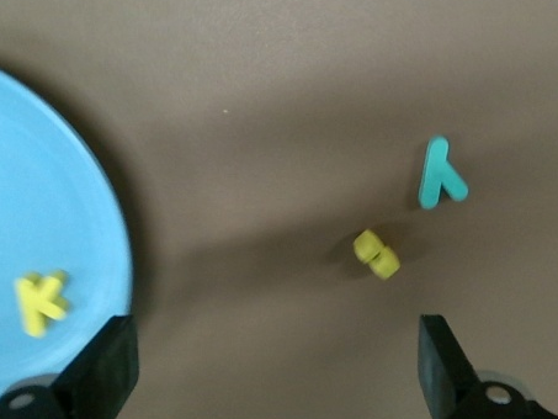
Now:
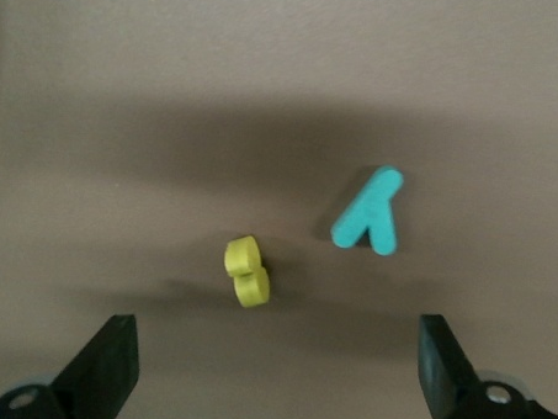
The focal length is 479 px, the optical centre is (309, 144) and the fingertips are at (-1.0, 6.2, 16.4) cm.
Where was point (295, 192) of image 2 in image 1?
[380, 186]
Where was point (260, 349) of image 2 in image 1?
[411, 303]
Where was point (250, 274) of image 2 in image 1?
[379, 254]
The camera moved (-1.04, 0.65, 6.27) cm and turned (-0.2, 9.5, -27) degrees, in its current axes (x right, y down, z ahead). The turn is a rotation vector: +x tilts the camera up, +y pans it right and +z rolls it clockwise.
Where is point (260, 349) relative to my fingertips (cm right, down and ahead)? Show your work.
Same point in image 1: (411, 303)
Lens distortion: small
Without the rotation = (411, 303) rotated by (0.2, -9.5, 27) degrees = (251, 310)
Disparity in y = 310 − 349 = -39 px
Pixels from centre = 310 − 144 = 166 px
Depth = (focal length × move down − pixels from centre × move ahead) ÷ disparity = (479 × 0.65 − 166 × 6.27) ÷ (-39) = (311.35 − 1040.82) ÷ (-39) = -729.47 ÷ (-39) = 18.7 cm
Right of the camera = (x − centre x) × depth ÷ focal length = (260 − 309) × 18.7 ÷ 479 = -1.9 cm
Down from the camera = (y − centre y) × depth ÷ focal length = (349 − 144) × 18.7 ÷ 479 = 8.0 cm
Offset = (right, down, depth) − fingertips = (-1.9, 8.0, 18.7) − (-1.0, 6.2, 16.4) = (-0.9, 1.8, 2.3) cm
If I closed now, would that point be between the fingertips? no
